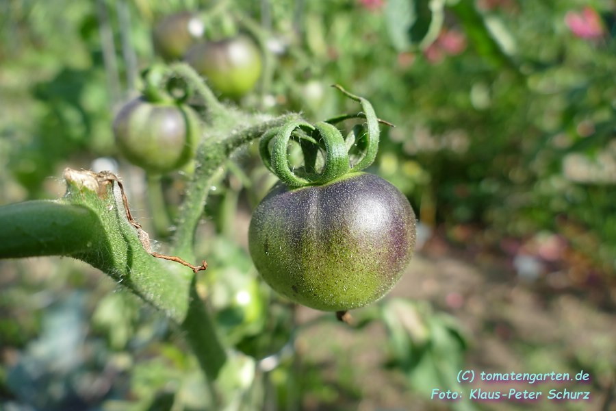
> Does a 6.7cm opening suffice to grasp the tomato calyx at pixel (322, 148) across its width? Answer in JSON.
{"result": true}
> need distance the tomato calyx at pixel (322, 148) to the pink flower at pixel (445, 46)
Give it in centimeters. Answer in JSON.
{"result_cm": 59.9}
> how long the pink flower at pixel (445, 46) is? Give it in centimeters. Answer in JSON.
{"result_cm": 5.0}
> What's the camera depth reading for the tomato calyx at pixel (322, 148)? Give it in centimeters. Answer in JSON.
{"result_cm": 16.1}
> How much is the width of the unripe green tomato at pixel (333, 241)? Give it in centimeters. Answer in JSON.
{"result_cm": 3.9}
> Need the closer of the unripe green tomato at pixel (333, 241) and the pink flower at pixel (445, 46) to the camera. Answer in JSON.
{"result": "unripe green tomato"}
